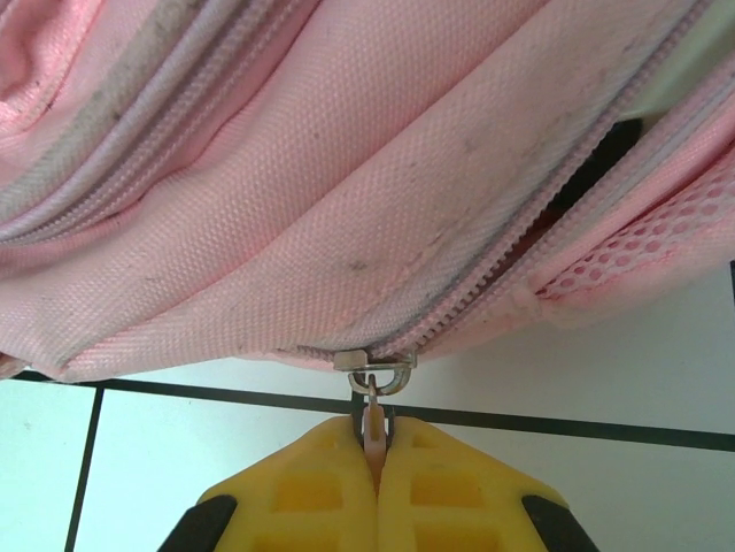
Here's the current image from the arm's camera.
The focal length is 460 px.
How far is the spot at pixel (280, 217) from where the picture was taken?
80 millimeters
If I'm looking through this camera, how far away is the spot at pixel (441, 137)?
74 millimeters
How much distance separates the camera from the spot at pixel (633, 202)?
95 millimeters
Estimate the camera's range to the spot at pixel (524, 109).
76 millimeters
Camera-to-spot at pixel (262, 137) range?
75 millimeters
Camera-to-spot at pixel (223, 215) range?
78 millimeters
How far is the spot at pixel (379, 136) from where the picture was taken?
75 millimeters
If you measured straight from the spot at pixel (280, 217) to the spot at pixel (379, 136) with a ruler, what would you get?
22 millimeters
